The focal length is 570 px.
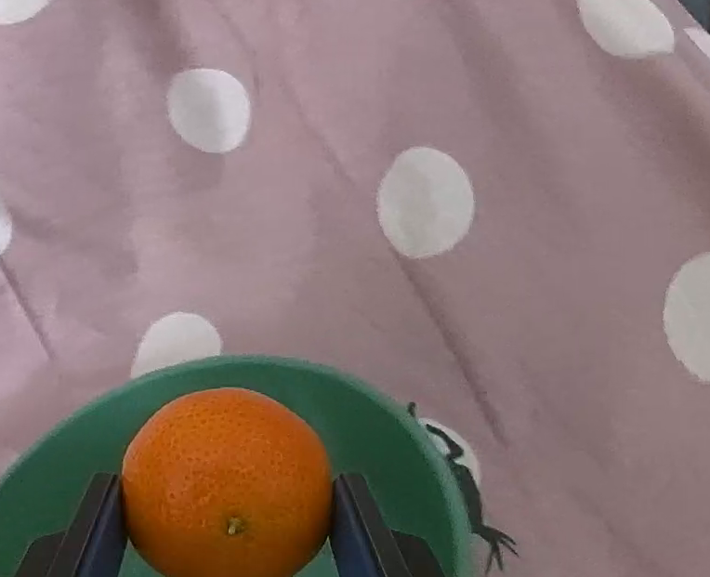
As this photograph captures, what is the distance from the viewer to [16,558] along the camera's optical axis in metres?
0.200

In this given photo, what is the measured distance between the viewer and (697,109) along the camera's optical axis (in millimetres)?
272

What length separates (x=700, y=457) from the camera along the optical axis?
0.773 feet

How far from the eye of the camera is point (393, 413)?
0.637 ft

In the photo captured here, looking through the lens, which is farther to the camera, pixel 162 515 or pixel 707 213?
pixel 707 213

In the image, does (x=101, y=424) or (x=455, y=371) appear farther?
(x=455, y=371)

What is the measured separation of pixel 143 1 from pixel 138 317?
0.239 meters

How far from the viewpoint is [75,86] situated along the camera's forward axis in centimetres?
34.0

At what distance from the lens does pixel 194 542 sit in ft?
0.314

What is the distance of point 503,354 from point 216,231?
21.6 cm

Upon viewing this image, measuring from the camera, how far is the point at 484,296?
1.063 feet

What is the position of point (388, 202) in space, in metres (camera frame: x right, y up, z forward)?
(0.023, 0.055, 0.365)

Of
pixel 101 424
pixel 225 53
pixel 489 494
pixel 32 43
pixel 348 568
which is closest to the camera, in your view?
pixel 348 568

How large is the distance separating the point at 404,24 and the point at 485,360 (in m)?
0.222

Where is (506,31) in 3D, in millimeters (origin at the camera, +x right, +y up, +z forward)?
(103, 163, 333)

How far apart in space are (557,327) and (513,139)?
0.370ft

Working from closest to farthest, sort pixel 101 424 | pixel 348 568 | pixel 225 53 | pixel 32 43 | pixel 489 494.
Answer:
pixel 348 568 < pixel 101 424 < pixel 489 494 < pixel 32 43 < pixel 225 53

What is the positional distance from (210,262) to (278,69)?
0.488 feet

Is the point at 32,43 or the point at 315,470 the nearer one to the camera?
the point at 315,470

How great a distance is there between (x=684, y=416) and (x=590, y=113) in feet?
0.570

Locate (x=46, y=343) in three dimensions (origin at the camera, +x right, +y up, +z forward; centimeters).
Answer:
(-22.1, -3.8, 36.9)

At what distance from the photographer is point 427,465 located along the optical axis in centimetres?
17.7

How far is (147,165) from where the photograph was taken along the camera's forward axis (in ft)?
1.257
